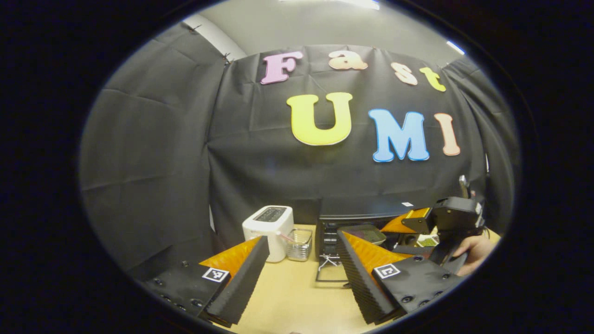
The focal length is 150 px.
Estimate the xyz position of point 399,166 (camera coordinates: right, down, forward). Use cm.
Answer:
(54.1, -2.4, 64.8)

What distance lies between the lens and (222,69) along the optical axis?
830mm

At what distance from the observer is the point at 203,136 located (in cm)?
70.2

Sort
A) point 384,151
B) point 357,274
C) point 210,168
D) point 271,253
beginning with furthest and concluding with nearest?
point 210,168
point 384,151
point 271,253
point 357,274

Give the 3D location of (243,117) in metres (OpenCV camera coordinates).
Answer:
(-0.317, -0.354, 0.785)

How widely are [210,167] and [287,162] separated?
18.09 inches

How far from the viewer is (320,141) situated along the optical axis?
0.708 metres

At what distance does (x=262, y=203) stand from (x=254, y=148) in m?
0.345

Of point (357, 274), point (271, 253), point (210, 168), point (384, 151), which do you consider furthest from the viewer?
point (210, 168)

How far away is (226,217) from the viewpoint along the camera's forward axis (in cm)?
81.8

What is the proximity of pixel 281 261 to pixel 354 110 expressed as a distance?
86.6cm

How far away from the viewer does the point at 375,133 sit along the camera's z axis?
67.7 centimetres

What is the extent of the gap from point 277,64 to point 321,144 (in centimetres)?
76.2

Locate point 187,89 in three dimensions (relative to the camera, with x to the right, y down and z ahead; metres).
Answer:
(-0.649, -0.547, 0.567)

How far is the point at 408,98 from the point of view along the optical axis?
2.066 feet

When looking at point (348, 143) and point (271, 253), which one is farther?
point (348, 143)

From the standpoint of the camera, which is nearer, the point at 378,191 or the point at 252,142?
the point at 378,191

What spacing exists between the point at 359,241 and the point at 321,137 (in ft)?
2.141

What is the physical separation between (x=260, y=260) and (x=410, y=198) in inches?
23.77

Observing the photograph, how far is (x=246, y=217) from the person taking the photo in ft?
2.656

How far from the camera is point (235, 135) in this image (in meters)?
0.783

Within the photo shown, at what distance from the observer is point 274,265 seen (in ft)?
1.350

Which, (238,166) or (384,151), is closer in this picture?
(384,151)
